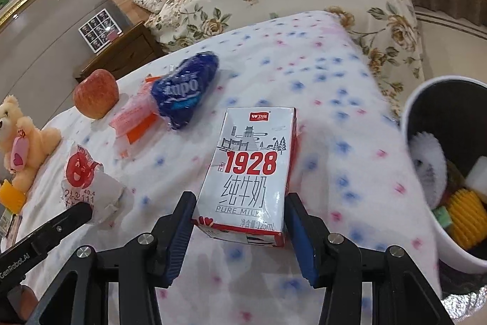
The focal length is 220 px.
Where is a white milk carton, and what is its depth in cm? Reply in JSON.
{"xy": [240, 203], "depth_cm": 10.6}
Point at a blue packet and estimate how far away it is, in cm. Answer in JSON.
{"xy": [179, 91], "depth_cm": 20.3}
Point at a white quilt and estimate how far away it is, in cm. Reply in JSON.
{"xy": [238, 301], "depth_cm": 10.0}
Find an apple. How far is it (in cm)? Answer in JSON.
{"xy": [96, 94], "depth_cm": 30.5}
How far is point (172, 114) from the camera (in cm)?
20.1
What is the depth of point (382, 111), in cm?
14.2
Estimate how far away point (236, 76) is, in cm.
24.3
